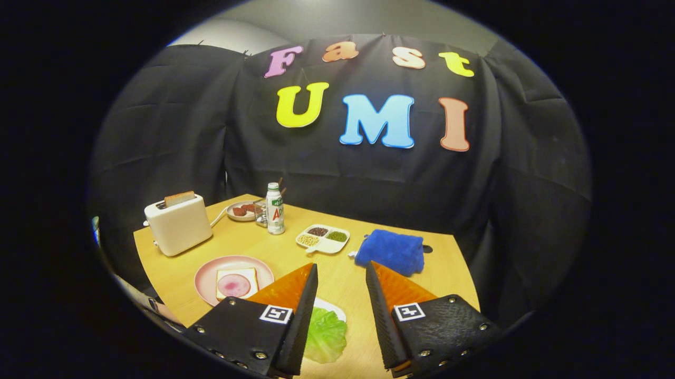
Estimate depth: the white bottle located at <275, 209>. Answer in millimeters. 552
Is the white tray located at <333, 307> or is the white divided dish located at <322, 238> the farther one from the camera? white divided dish
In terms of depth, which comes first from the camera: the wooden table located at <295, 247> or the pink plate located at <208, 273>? pink plate
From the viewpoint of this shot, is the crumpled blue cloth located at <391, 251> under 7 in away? no
